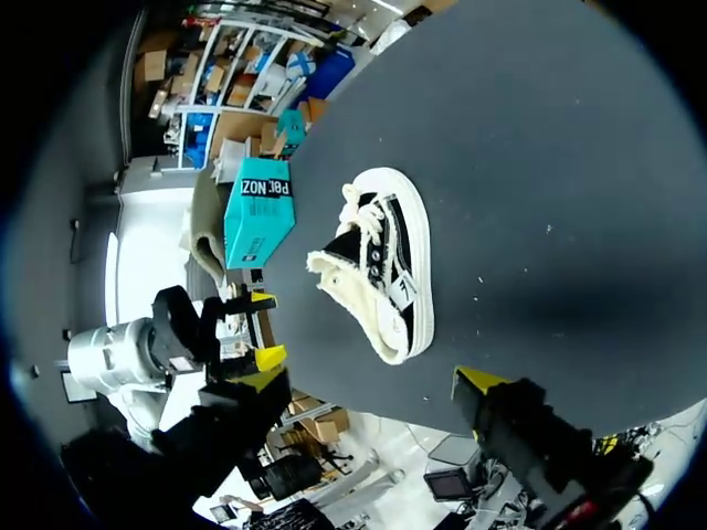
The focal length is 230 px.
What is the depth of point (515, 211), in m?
0.196
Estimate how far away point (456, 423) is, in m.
0.264
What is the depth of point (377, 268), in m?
0.241
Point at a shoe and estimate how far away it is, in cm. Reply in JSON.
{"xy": [386, 277], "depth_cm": 24.6}
